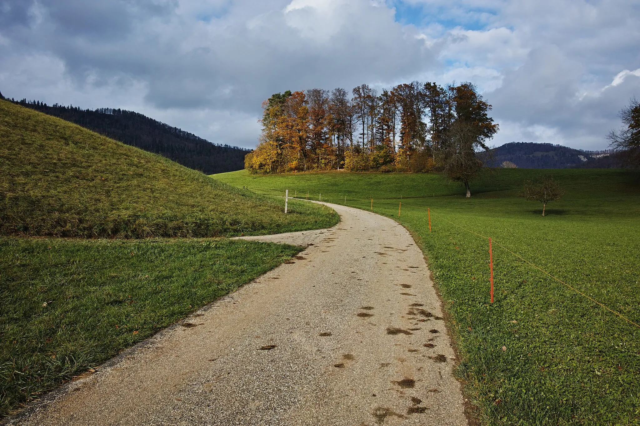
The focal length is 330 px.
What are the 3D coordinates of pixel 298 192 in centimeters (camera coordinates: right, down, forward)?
(-308, -296, 4759)

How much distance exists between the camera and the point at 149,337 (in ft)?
15.6

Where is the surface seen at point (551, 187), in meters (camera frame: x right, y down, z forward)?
(21.05, -2.30, 29.66)

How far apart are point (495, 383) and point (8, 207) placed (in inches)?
539

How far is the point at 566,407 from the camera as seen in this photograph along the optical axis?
127 inches

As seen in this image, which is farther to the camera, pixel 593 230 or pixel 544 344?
pixel 593 230

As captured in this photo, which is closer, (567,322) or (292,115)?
(567,322)

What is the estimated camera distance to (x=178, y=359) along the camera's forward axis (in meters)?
4.15

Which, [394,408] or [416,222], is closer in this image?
[394,408]

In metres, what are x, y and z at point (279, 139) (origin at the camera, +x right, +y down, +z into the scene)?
(-8.36, -15.28, 67.94)

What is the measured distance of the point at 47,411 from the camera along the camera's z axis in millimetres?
3176

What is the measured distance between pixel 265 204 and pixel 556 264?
1531 cm

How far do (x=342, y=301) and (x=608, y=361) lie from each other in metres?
3.95

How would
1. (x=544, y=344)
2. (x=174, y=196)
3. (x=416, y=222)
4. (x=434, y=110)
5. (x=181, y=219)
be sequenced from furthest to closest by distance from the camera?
(x=434, y=110)
(x=416, y=222)
(x=174, y=196)
(x=181, y=219)
(x=544, y=344)

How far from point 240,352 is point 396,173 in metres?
58.3

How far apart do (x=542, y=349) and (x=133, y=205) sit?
14.2 meters

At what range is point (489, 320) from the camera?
17.9 ft

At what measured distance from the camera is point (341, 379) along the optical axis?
12.3ft

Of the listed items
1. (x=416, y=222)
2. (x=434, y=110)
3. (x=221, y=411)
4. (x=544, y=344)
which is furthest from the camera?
(x=434, y=110)

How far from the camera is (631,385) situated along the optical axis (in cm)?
366

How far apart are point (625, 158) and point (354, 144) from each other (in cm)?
4233

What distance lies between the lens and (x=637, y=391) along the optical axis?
3.57 metres

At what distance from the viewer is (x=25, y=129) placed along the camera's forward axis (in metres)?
16.9
